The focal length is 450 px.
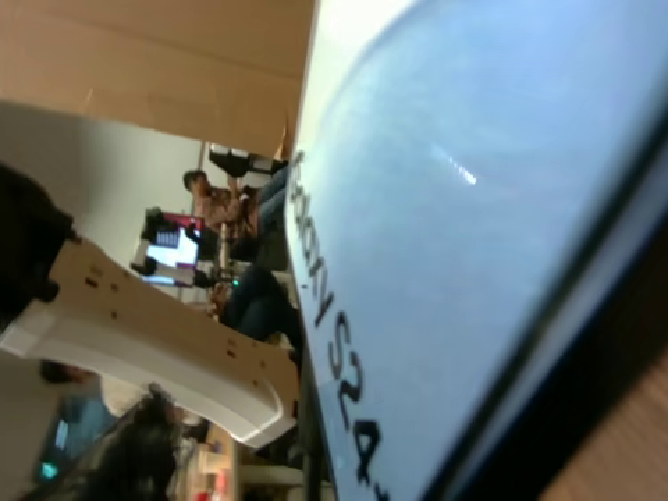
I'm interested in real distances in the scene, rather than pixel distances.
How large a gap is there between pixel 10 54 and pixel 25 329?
61.2 cm

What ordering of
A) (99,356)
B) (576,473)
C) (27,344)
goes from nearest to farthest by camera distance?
(27,344), (99,356), (576,473)

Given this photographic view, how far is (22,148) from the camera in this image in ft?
11.21

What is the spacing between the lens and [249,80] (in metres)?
0.73

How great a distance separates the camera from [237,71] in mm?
718

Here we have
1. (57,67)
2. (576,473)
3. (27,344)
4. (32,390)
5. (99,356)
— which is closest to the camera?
(27,344)

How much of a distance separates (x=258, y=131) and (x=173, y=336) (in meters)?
0.56

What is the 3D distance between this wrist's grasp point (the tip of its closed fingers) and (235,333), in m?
0.24

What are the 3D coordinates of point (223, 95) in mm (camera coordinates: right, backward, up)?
(-184, -732, 257)

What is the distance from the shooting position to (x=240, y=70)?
718 mm

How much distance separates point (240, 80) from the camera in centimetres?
72.5

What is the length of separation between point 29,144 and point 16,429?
2.55 meters

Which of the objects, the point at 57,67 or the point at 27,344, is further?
the point at 57,67

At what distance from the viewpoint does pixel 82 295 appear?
0.790 ft

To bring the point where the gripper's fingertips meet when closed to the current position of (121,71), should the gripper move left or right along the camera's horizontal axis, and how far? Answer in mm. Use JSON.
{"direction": "left", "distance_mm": 324}

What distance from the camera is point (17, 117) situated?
130.81 inches

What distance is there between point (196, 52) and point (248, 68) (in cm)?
8.4

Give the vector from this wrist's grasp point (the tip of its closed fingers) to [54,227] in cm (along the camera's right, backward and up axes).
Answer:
(-15.2, -15.2, 4.8)

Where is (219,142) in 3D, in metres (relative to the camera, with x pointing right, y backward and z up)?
(-0.201, -0.771, 0.188)

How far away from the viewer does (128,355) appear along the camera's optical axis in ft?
0.85

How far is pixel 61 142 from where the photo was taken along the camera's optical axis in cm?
344.8

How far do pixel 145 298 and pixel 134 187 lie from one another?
3766mm

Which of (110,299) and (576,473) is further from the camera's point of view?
(576,473)

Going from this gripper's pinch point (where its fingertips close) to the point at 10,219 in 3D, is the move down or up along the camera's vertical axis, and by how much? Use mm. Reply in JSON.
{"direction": "up", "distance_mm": 51}

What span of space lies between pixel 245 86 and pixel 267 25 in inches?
3.93

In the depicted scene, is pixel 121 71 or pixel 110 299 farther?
pixel 121 71

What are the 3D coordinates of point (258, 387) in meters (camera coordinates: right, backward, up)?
(-0.053, -0.311, -0.095)
